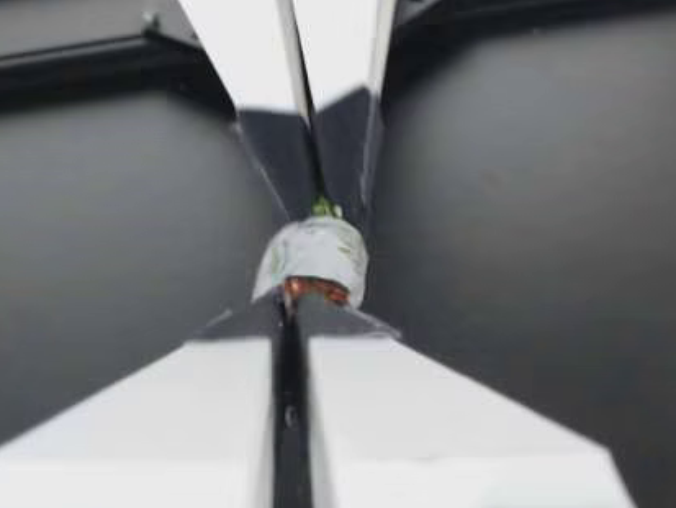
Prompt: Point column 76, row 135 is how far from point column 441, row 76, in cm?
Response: I get 20.6 cm.

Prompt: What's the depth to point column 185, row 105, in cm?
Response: It's roughly 59.1 cm from the lens.

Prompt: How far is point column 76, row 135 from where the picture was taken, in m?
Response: Roughly 0.584 m from the viewpoint.

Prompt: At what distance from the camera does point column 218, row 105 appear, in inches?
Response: 23.1 in, roughly.

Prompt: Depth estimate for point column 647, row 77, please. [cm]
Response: 54.5 cm or so.

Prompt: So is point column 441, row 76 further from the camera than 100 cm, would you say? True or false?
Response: false

